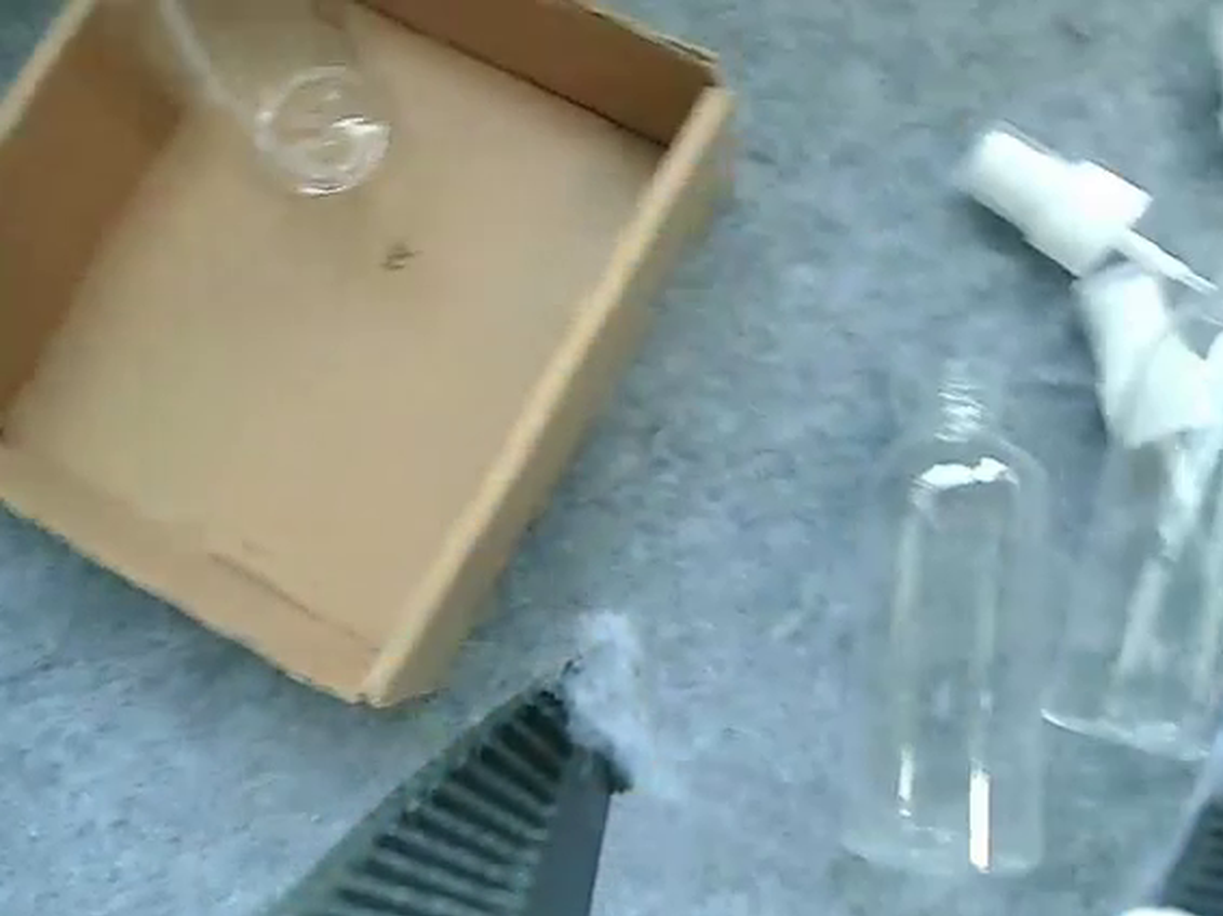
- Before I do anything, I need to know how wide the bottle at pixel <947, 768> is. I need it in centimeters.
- 4cm
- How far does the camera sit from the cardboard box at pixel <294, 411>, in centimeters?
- 26cm
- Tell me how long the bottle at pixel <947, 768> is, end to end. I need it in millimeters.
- 122mm
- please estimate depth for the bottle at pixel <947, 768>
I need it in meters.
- 0.23m
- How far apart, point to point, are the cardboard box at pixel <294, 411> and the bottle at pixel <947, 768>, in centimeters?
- 19cm
